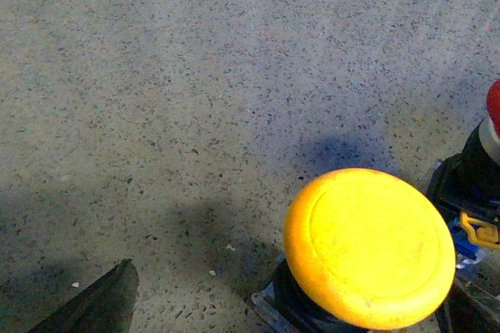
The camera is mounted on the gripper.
**What's the yellow button at (368, 245)'s width? (Unit: cm) Return JSON.**
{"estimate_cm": 3.7}

